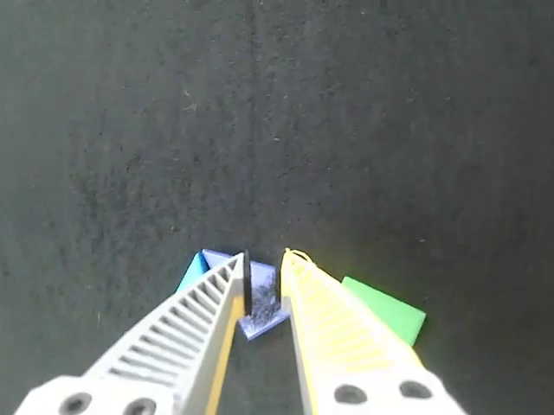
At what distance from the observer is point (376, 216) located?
17.3 centimetres

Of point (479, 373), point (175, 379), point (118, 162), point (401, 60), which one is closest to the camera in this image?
point (175, 379)

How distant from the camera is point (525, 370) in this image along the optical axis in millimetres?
148

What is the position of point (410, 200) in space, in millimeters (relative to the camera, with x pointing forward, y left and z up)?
(171, -62, 1)

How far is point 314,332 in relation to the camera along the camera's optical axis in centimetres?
9.5

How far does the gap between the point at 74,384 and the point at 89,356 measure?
0.141 meters

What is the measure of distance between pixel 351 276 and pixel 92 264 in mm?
132

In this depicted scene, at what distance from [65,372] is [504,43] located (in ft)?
0.848

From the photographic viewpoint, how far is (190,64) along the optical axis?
0.697 ft

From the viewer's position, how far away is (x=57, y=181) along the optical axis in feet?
0.721

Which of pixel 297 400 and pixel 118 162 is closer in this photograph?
pixel 297 400

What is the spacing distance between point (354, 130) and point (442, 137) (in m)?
0.038

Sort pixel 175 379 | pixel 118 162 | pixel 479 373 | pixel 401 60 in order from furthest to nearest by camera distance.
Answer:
pixel 118 162
pixel 401 60
pixel 479 373
pixel 175 379

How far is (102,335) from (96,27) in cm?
17.4

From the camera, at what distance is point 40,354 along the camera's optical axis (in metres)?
0.204

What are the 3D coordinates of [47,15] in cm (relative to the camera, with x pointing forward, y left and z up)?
(24.4, 13.7, 11.6)

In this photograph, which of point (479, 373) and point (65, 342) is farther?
point (65, 342)

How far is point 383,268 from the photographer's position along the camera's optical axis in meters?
0.168

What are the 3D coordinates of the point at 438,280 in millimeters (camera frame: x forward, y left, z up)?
(161, -70, -32)

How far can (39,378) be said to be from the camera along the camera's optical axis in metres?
0.202

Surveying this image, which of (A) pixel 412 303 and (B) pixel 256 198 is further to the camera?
(B) pixel 256 198

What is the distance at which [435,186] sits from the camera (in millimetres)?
169

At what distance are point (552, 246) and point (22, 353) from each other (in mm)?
253
